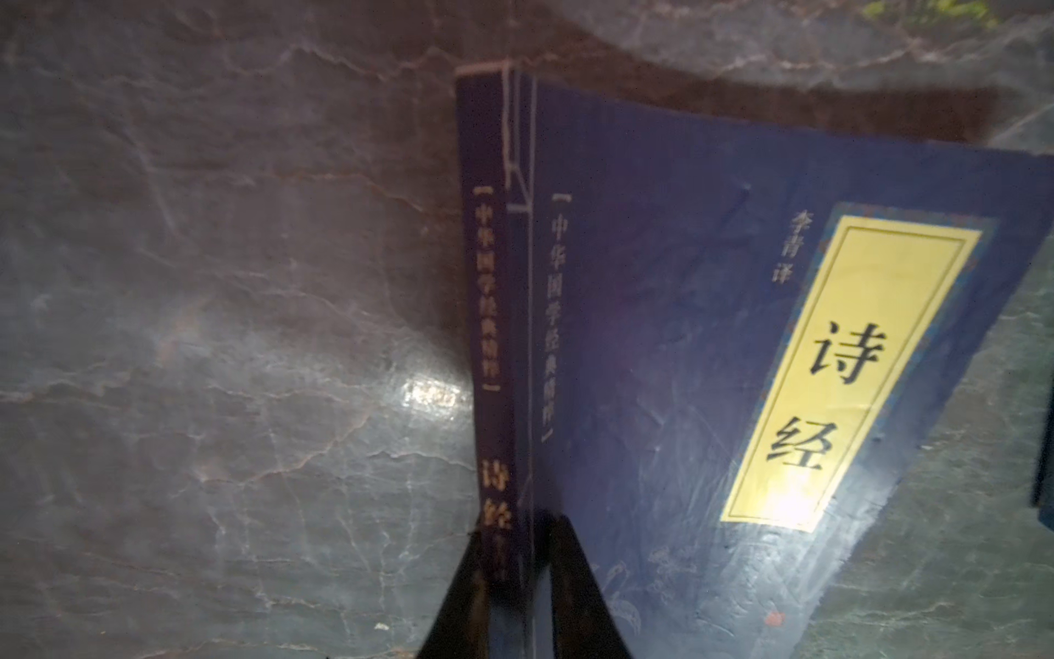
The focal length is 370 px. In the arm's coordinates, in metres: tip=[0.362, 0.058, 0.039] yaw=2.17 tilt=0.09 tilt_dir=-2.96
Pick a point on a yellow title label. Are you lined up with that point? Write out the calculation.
Yellow title label: at (852, 368)
Where the gripper would land: (523, 536)
Offset right in the image ≈ 0.089 m
Offset up in the image ≈ 0.035 m
Image right, in the arm's axes = (cos(yaw), sin(yaw)) = (cos(2.17), sin(2.17)) = (-0.564, 0.826)
Image up, in the arm's axes = (-sin(yaw), cos(yaw)) = (-0.826, -0.564)
Move = offset right × image right + offset up × image up = 0.089 × (-0.564, 0.826) + 0.035 × (-0.826, -0.564) = (-0.079, 0.054) m
New position = tip + move = (0.362, 0.058) + (-0.079, 0.054) = (0.283, 0.112) m
Distance to move = √((-0.079)² + 0.054²) = 0.096 m
Lined up (within 0.02 m)? 0.096 ≥ 0.02, so no
